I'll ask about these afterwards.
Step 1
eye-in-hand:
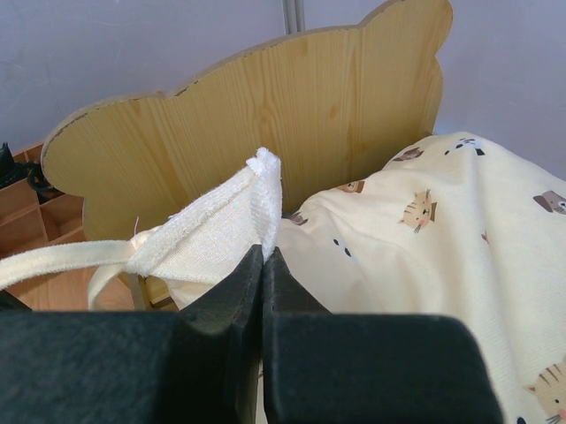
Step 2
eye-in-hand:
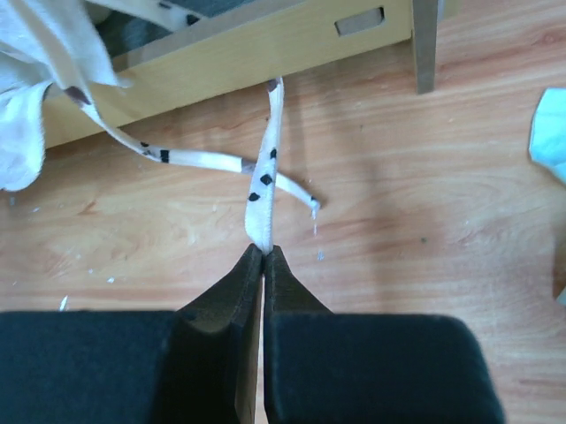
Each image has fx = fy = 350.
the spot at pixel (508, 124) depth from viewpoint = 7.6 in.
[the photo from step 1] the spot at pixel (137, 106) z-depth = 9.2 in.
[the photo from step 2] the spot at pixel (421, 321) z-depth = 1.3 in.
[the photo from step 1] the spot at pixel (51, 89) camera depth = 22.3 in.
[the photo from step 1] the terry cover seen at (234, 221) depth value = 6.3 in.
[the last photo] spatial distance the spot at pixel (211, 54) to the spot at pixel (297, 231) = 4.9 in.
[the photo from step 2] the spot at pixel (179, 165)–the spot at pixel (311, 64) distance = 5.7 in.
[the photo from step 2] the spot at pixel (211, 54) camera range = 6.5 in.
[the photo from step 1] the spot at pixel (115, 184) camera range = 10.5 in.
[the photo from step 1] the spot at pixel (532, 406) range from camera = 6.3 in.
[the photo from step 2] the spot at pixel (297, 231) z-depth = 9.3 in.
